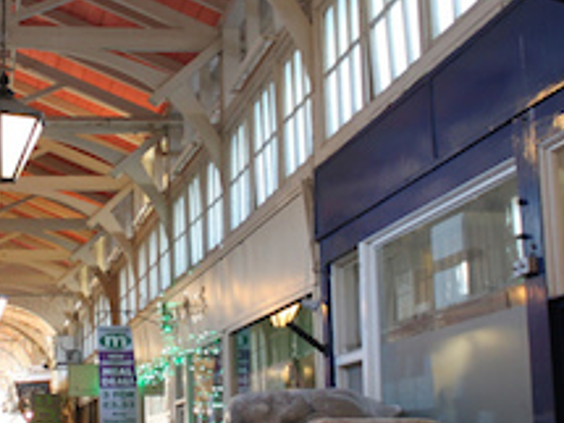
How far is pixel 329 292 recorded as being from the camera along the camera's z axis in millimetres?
9603

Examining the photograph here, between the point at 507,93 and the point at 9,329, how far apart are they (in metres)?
38.8

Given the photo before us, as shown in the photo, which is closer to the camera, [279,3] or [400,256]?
[400,256]

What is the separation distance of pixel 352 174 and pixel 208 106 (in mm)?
5711

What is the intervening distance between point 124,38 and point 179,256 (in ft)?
15.6

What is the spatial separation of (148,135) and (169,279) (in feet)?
7.22

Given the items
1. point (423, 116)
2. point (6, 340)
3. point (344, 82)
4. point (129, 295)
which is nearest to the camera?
point (423, 116)

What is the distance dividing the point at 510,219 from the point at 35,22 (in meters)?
9.48

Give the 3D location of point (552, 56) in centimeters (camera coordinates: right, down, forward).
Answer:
(122, -71, 604)

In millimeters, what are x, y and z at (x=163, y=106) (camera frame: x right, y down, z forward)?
(-1520, -1342, 16084)

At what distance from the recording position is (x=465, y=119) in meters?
7.05

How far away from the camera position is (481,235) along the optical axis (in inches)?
276

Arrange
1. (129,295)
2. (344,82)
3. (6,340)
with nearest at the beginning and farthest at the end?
(344,82) → (129,295) → (6,340)

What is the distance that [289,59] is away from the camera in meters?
11.6

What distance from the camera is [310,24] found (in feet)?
33.7

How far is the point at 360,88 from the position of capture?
917 centimetres

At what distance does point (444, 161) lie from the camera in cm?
733

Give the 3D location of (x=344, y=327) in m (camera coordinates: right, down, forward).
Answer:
(0.45, 0.86, 9.40)

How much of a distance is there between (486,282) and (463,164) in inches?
26.4

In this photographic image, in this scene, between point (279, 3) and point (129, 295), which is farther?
point (129, 295)

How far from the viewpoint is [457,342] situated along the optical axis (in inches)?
286

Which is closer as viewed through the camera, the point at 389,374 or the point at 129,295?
the point at 389,374

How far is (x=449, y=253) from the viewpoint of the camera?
295 inches
